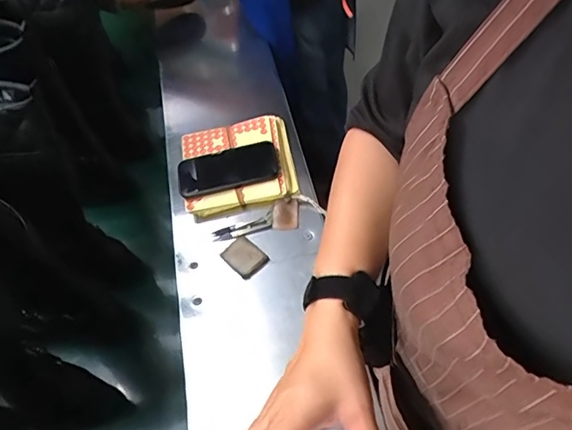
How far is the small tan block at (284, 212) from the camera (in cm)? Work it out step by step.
Opposite edges: (285, 198), (285, 230)
Actual size parallel to the image plane ≈ 5.2 cm
Apparent size = 230 - 198 = 32 px
Focal length ≈ 460 px
Distance from the camera = focal length × actual size / apparent size = 460 × 5.2 / 32 = 74.8 cm
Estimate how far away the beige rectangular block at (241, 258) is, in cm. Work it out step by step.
Opposite edges: (231, 243), (258, 270)
Actual size parallel to the image plane ≈ 6.2 cm
Apparent size = √((258 - 231)² + (270 - 243)²) = 38 px
Distance from the camera = focal length × actual size / apparent size = 460 × 6.2 / 38 = 75.1 cm
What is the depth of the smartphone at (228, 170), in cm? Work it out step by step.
Opposite edges: (177, 180), (278, 157)
Actual size parallel to the image plane ≈ 17.9 cm
Apparent size = √((278 - 177)² + (180 - 157)²) = 104 px
Distance from the camera = focal length × actual size / apparent size = 460 × 17.9 / 104 = 79.2 cm
